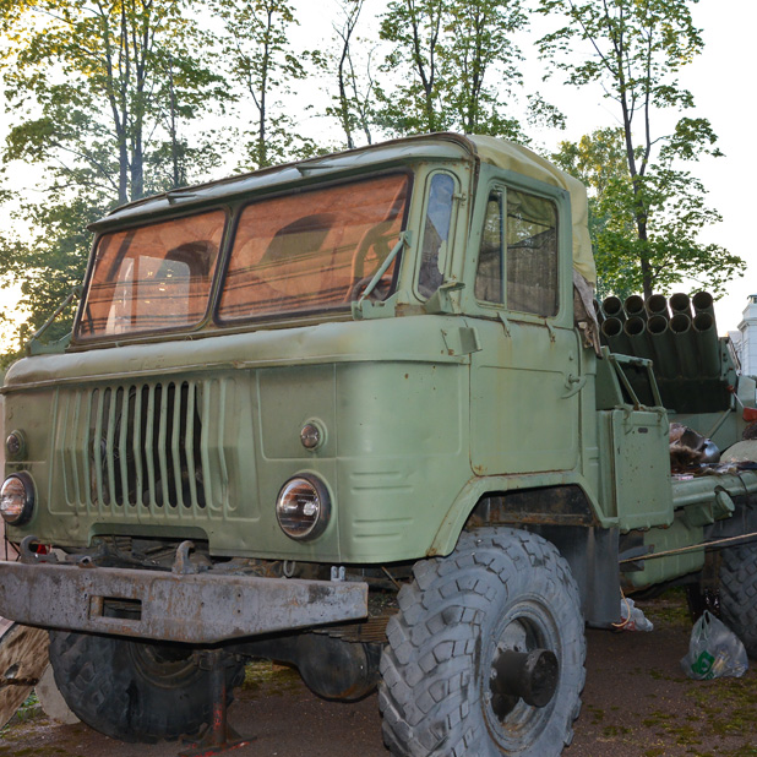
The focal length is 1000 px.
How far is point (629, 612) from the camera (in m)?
6.01
